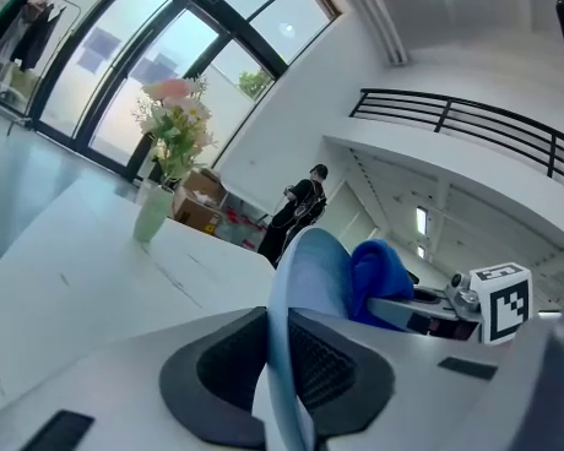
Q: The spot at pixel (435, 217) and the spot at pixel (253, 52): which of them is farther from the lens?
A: The spot at pixel (435, 217)
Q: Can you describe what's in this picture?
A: A gripper holds a pale, thin plate-like object near a white table with a vase of flowers, while another gripper holds a blue cloth and a person in black stands in the background of a bright room.
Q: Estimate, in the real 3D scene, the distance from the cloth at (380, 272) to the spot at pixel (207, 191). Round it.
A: Approx. 222 cm
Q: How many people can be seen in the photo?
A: Just one
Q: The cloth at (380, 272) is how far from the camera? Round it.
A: Approx. 19 cm
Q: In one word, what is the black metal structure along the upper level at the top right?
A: Railing
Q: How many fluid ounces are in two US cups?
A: Two US cups hold 16 US fluid ounces.
